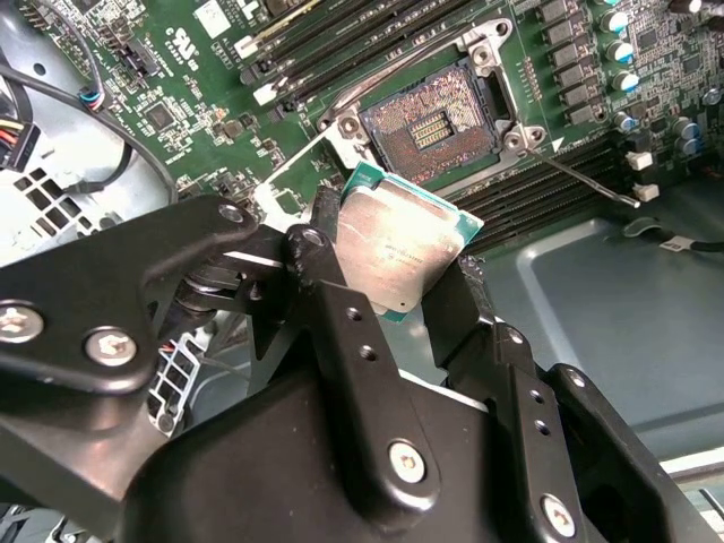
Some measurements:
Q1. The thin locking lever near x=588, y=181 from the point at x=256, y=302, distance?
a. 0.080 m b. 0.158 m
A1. b

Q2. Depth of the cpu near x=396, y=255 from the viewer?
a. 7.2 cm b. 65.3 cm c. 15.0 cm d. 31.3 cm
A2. c

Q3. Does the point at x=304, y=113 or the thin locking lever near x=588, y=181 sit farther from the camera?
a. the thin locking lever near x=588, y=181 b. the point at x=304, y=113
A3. b

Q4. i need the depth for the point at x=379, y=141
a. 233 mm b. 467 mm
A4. a

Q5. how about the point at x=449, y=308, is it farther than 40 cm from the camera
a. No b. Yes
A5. a

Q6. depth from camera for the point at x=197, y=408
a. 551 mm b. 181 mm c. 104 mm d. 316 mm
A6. d

